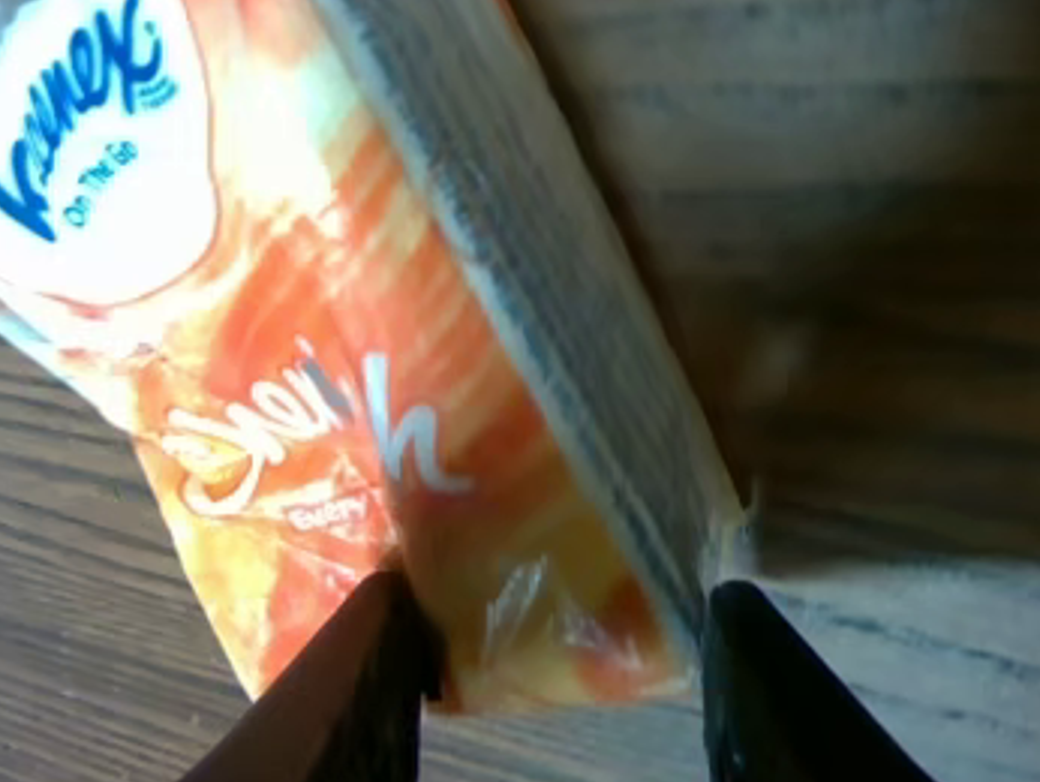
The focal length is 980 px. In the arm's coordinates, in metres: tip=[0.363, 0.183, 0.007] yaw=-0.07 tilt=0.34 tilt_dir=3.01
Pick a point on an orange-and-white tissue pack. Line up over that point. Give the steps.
Orange-and-white tissue pack: pixel (281, 305)
Spot straight below the gripper: (584, 628)
Error right in the picture ≈ -0.026 m
Error up in the picture ≈ 0.033 m
Picture right, in the arm's axes = (cos(yaw), sin(yaw)) = (cos(-0.07), sin(-0.07)) = (0.998, -0.070)
Picture up, in the arm's axes = (-sin(yaw), cos(yaw)) = (0.070, 0.998)
Move = error right * picture right + error up * picture up = -0.026 * (0.998, -0.070) + 0.033 * (0.070, 0.998) = (-0.024, 0.035) m
Goal = tip + move = (0.363, 0.183) + (-0.024, 0.035) = (0.339, 0.218) m
Distance to move = sqrt((-0.024)^2 + 0.035^2) = 0.042 m
Lined up to begin with (within 0.02 m)? 0.042 >= 0.02, so no
